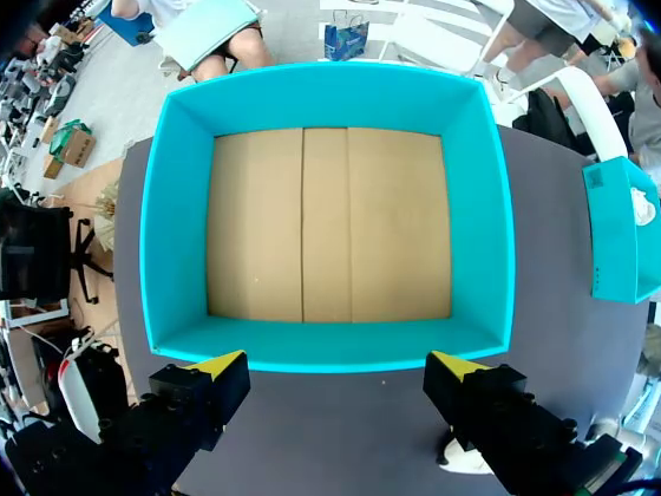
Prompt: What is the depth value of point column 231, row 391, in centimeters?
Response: Approximately 8.4 centimetres

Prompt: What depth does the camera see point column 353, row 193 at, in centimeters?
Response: Approximately 33.6 centimetres

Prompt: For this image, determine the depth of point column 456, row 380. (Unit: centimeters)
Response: Approximately 7.3 centimetres

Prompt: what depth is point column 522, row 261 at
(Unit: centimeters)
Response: Approximately 33.0 centimetres

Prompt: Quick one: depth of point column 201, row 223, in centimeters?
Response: Approximately 32.7 centimetres

